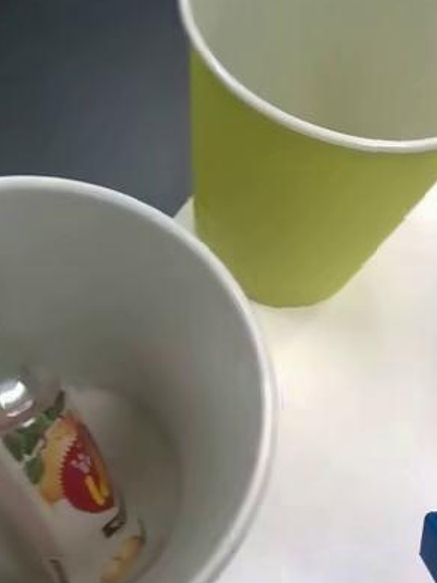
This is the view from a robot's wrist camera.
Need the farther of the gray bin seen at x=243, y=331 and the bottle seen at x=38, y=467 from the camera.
The bottle
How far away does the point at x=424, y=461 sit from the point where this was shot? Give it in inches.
18.6 inches
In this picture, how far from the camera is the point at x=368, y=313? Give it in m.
0.535 meters
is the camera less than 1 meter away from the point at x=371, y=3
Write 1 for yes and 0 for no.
1
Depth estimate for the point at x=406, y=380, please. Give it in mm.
506 millimeters
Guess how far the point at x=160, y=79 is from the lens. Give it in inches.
64.7 inches
